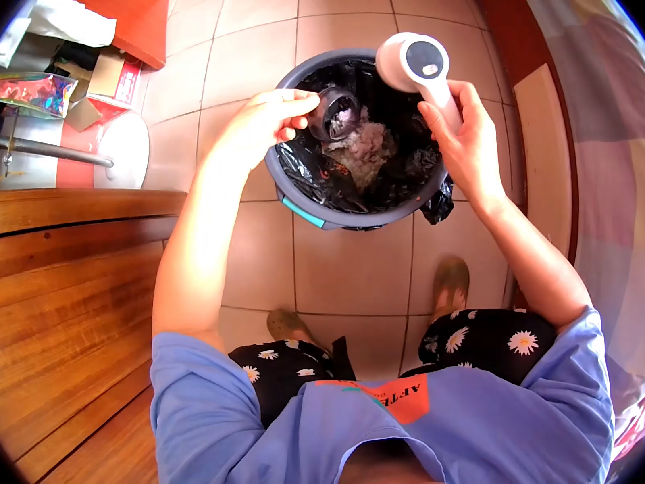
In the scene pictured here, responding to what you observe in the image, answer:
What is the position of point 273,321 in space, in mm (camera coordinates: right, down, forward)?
(-130, 210, 628)

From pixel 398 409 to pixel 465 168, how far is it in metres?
0.28

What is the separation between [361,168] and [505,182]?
44.4cm

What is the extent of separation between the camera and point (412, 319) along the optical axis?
624 millimetres

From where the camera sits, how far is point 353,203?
13.69 inches

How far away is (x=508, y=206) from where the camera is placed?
8.03 inches

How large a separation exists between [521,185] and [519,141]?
0.416 ft

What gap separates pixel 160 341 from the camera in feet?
0.71

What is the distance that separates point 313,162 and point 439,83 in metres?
0.24

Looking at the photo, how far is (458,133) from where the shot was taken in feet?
0.71

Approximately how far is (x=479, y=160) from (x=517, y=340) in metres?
0.19

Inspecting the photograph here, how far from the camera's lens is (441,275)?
22.17 inches

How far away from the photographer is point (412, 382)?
268mm

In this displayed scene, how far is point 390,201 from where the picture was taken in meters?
0.33

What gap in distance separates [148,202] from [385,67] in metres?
0.52

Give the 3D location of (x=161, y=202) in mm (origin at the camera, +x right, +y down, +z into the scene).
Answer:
(-358, -87, 465)

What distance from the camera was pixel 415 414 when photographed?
20.7 cm

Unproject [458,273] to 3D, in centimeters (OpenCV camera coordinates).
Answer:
(34.1, 8.0, 55.1)
